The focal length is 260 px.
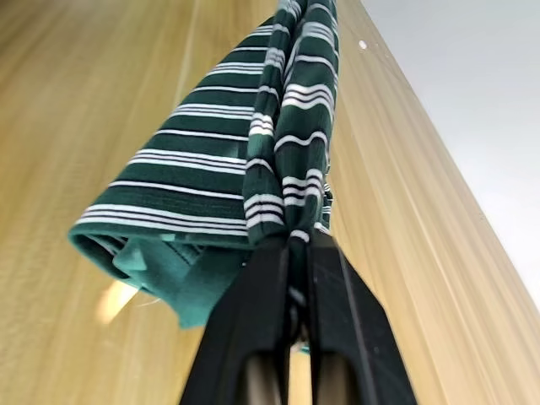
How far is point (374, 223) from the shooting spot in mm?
372

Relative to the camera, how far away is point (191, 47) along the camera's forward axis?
328 millimetres

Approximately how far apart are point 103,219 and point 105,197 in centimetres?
1.2

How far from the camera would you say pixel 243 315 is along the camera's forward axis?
0.201ft

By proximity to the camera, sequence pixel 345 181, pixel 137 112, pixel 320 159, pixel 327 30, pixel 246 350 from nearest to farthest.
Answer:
pixel 246 350
pixel 320 159
pixel 327 30
pixel 137 112
pixel 345 181

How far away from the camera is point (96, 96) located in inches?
8.77

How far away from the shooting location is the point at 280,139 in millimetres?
104

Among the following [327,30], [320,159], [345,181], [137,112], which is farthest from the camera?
[345,181]

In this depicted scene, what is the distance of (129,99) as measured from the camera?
0.24 m

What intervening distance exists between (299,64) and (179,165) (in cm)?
7.6

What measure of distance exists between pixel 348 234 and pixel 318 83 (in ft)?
0.77

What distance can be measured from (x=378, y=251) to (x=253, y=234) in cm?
29.5

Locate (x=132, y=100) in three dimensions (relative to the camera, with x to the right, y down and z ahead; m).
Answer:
(-0.135, -0.110, 0.242)

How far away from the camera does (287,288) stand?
0.225ft

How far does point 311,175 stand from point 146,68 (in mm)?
271

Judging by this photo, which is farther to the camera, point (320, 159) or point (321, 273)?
point (320, 159)

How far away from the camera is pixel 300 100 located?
0.369 ft

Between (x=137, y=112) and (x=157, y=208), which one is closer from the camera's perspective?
(x=157, y=208)

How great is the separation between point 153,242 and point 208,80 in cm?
11.3

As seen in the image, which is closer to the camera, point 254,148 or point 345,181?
point 254,148

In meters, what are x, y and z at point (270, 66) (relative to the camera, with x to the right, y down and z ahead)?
(-0.003, -0.078, 0.132)

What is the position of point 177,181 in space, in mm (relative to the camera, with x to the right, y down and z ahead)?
(-46, -16, 118)

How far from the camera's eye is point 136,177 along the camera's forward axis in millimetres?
119
